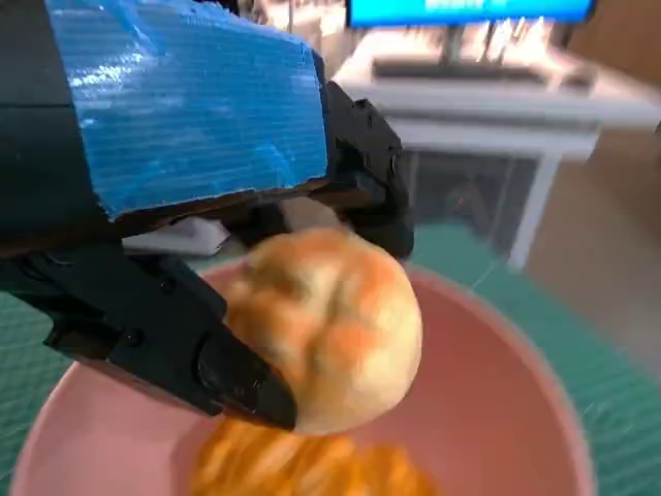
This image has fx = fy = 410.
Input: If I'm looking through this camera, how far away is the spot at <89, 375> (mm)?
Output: 164 millimeters
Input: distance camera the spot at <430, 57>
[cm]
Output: 109.6 centimeters
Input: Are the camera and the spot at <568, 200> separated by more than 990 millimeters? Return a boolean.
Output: true
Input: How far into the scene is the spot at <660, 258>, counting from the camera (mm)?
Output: 1695 millimeters
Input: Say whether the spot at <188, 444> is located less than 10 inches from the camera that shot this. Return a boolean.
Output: true
